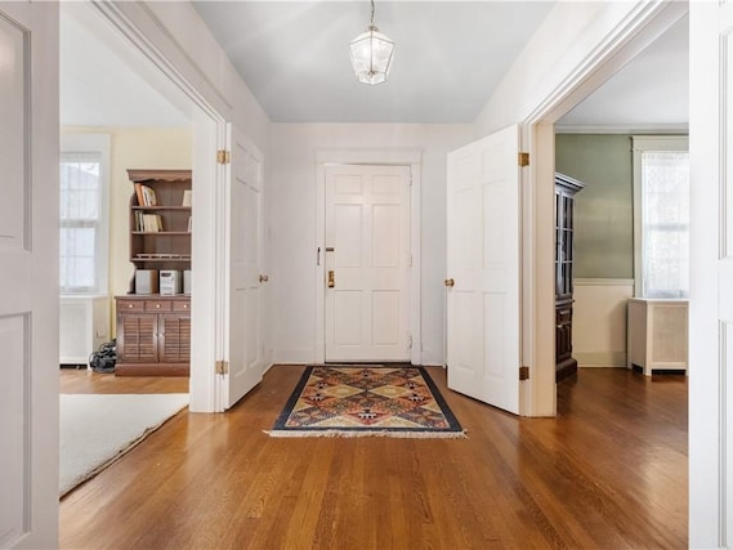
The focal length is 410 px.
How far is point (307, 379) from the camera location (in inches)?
148

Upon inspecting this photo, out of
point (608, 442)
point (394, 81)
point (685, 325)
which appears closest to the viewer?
point (608, 442)

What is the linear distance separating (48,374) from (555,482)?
206 centimetres

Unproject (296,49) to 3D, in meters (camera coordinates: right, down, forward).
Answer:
(-0.48, -1.57, 2.87)

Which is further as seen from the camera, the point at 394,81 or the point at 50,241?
the point at 394,81

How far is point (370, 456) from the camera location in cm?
216

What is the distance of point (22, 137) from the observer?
1.17m

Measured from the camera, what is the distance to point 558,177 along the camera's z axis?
369cm

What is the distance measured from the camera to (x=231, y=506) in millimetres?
1691

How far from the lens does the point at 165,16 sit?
204 centimetres

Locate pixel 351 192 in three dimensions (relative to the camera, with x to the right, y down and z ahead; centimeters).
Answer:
(-17, -90, 447)

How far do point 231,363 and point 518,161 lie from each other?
98.1 inches

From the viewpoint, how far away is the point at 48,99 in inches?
49.9

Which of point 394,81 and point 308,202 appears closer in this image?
point 394,81

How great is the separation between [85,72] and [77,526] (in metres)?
3.32

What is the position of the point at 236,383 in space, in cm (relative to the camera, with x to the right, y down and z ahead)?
(-97, 81, 307)

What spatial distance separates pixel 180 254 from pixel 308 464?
3.16 meters

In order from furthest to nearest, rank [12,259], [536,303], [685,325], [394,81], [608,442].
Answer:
1. [685,325]
2. [394,81]
3. [536,303]
4. [608,442]
5. [12,259]

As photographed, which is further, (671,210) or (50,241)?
(671,210)

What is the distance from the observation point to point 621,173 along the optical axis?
440 centimetres

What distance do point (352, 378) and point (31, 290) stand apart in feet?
9.48

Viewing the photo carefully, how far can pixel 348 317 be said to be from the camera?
4.47 metres

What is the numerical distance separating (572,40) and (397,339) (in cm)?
310
